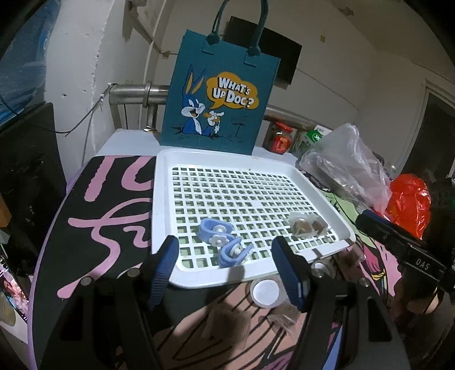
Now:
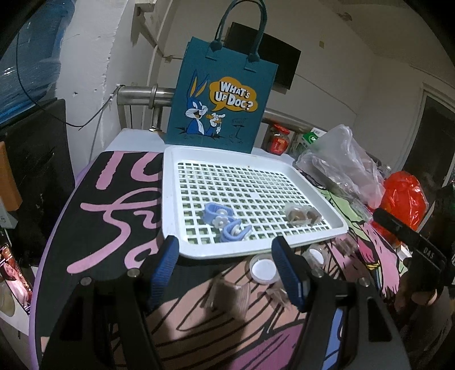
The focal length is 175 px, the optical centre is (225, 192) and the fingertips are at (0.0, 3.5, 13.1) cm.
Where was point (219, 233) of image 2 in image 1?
[216, 252]
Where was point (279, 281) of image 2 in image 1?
[282, 305]
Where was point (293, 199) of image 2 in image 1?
[297, 206]
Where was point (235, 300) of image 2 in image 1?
[235, 327]
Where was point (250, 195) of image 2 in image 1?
[251, 204]
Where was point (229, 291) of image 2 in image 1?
[228, 320]
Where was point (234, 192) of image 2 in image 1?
[234, 201]
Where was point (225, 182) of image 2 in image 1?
[224, 189]
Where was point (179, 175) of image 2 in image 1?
[174, 182]
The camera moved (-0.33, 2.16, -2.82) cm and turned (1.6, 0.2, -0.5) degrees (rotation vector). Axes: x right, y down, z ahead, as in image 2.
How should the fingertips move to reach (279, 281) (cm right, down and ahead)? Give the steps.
Same point in image 1: (282, 305)
Lens distortion: too large to triangulate
Depth by eye ≈ 17.3 cm
Right of the camera ≈ 6.1 cm
Down from the camera ≈ 10.1 cm
Offset = (right, down, depth) − fingertips = (6.1, 10.1, 17.3) − (0.0, 3.5, 13.1) = (6.1, 6.6, 4.2) cm
If I closed now, would that point be between the fingertips? no
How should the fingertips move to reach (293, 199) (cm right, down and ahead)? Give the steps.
Same point in image 1: (297, 206)
Lens distortion: small
Corrected for the turn = (297, 206) rotated by (-1.6, -0.2, 0.5) degrees = (296, 212)
Parallax in y = 212 − 199 = 13 px
Pixels from centre = 212 − 192 = 20 px
Depth = (focal length × move down − pixels from centre × move ahead) / parallax = (175 × 2.16 − 20 × (-2.82)) / 13 = (378 − (-56.4)) / 13 = 434.4 / 13 = 33.4 cm
Right of the camera ≈ 13.6 cm
Down from the camera ≈ 1.5 cm
Offset = (right, down, depth) − fingertips = (13.6, 1.5, 33.4) − (0.0, 3.5, 13.1) = (13.6, -2.0, 20.3) cm
If I closed now, would that point be between the fingertips? no
